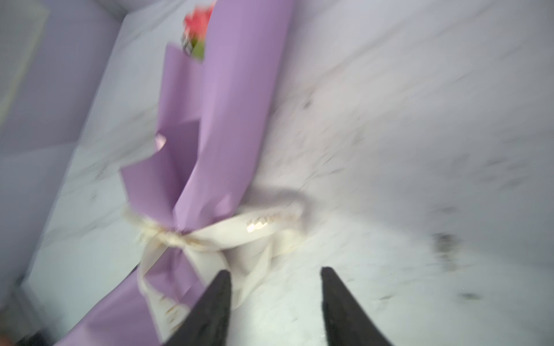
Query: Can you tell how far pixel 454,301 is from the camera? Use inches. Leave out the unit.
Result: 5.9
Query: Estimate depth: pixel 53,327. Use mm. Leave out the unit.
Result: 361
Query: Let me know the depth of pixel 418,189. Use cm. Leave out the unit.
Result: 17.6
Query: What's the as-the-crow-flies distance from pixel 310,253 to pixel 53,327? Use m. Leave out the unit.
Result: 0.514
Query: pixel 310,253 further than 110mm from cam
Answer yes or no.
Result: Yes
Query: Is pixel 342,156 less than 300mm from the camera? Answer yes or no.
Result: Yes
